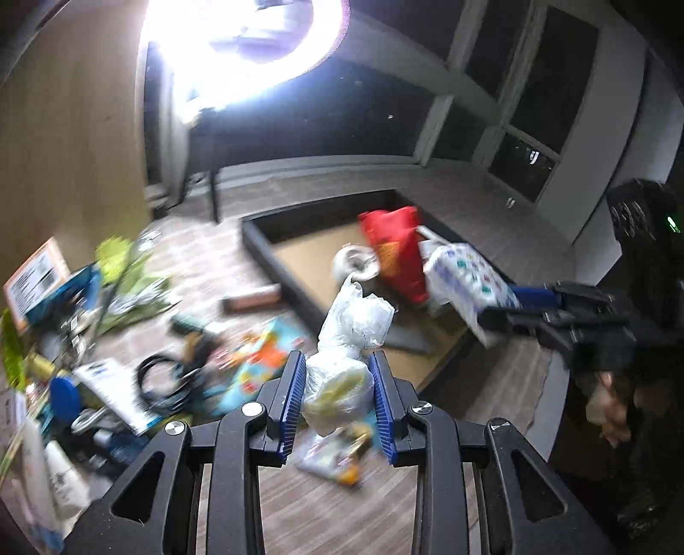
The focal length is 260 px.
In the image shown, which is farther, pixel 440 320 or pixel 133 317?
pixel 440 320

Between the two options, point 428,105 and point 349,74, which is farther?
point 428,105

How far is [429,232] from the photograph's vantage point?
1.555 ft

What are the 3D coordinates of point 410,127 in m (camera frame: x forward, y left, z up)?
(0.737, -0.237, 0.541)

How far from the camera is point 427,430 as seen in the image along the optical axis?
65 millimetres

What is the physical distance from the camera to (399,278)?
278 mm

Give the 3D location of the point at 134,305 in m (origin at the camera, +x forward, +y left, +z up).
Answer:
(0.224, 0.227, -0.019)

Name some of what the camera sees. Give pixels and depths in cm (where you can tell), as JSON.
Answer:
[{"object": "blue lid", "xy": [64, 396]}, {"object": "crumpled clear plastic bag", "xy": [346, 342]}, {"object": "red bag", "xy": [396, 251], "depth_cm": 26.2}, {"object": "coiled black cable", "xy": [160, 379]}, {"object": "wooden floor", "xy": [342, 503], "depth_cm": 16.4}, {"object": "colourful flat box", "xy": [257, 363], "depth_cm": 20.9}]

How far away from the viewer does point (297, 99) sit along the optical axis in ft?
1.52

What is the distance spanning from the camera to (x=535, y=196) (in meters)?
1.08

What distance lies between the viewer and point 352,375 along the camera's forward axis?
99mm

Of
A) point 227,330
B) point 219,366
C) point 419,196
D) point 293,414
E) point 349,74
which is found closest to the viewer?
point 293,414

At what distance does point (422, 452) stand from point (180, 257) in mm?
346

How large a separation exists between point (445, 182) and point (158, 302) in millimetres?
938

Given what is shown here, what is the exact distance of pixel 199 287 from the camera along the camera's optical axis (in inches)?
11.13

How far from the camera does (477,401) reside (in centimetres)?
26.7

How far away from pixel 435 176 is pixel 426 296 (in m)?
0.79

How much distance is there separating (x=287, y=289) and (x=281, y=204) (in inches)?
9.34
